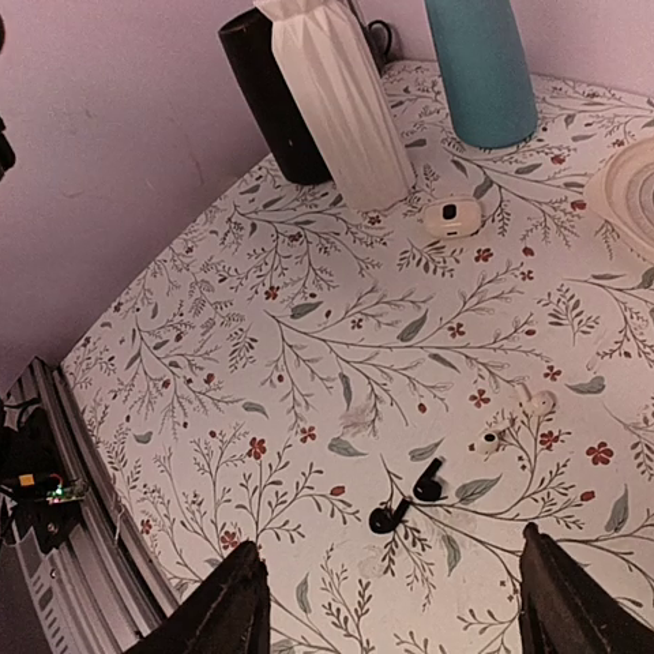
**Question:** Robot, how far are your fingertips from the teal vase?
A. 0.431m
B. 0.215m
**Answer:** A.

